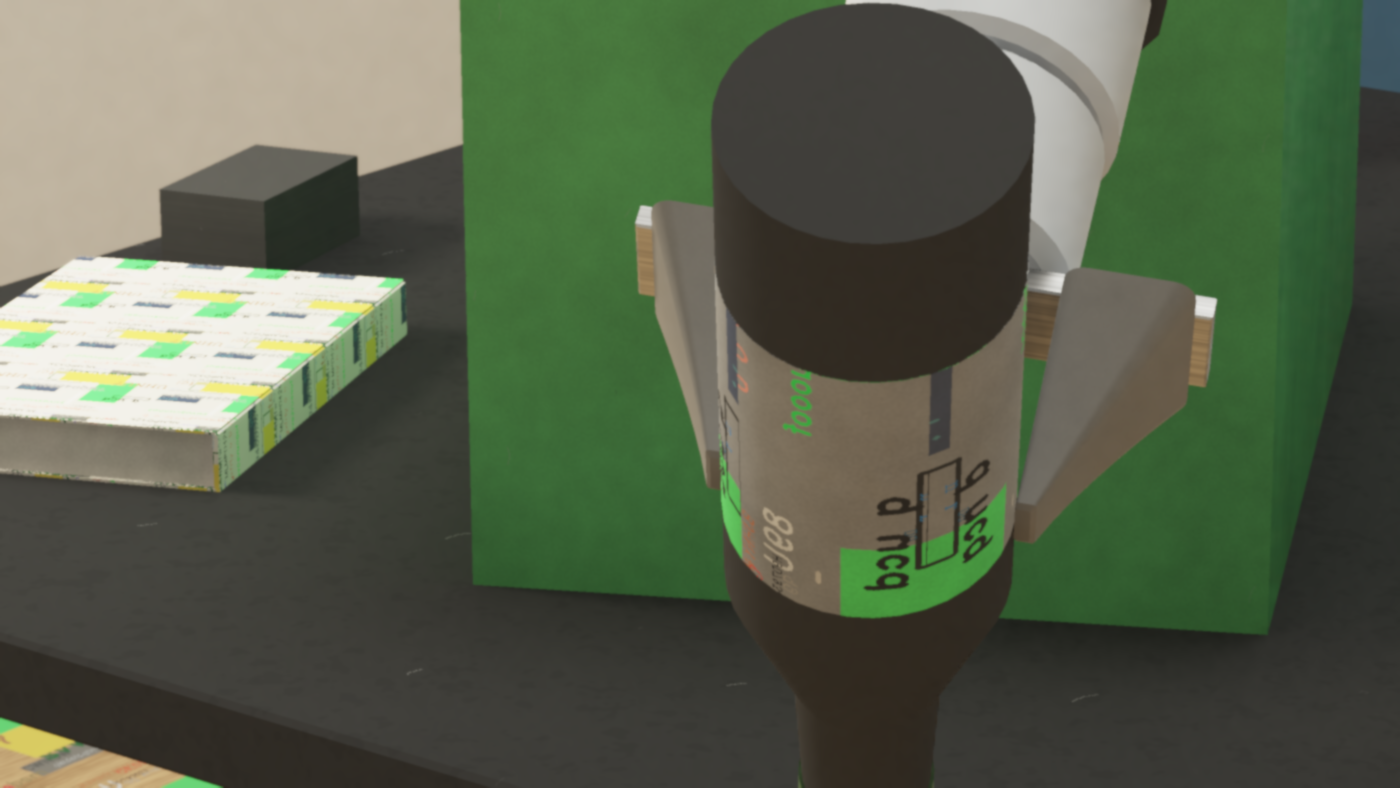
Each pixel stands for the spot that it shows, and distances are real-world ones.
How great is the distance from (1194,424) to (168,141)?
3219 mm

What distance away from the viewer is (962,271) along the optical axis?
85.9cm

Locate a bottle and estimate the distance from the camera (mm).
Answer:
(870, 366), 874 mm

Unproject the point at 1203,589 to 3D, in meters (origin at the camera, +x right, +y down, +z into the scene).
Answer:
(0.160, 0.062, 1.486)

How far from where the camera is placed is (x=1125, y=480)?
148.0 cm

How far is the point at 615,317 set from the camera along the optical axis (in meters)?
1.499

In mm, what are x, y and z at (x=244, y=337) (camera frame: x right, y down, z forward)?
(-169, -21, 1732)

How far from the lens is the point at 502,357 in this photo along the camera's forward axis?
1511 mm

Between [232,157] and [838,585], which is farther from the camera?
[232,157]

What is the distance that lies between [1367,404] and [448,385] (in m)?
0.340

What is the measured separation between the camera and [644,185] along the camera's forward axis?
1.484 m

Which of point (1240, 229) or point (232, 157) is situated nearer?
point (1240, 229)

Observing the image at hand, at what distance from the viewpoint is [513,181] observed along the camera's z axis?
4.896 ft

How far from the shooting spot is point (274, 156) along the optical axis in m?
1.937

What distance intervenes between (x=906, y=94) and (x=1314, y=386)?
0.799 m

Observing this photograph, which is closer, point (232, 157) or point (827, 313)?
point (827, 313)

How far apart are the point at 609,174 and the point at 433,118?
3.368m

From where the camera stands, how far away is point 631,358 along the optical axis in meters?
1.502
